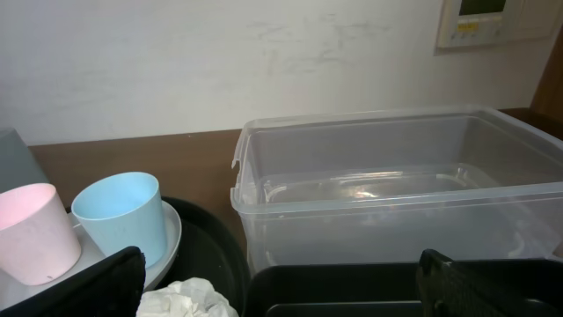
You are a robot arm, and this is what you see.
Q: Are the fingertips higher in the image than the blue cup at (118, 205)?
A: no
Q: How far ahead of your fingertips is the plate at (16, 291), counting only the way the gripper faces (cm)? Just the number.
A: 13
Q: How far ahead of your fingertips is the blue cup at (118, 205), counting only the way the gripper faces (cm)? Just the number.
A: 18
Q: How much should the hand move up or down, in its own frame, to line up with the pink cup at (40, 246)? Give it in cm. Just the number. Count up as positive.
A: -12
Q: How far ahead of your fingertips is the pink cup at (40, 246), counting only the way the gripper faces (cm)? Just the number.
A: 14
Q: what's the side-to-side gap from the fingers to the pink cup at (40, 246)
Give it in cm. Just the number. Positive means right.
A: -23
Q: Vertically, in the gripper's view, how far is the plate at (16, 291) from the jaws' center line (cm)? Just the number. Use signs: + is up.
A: -17
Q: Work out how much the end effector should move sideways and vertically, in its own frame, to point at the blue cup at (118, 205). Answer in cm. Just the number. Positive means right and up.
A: (-17, -10)
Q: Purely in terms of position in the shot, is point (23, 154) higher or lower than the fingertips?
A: higher
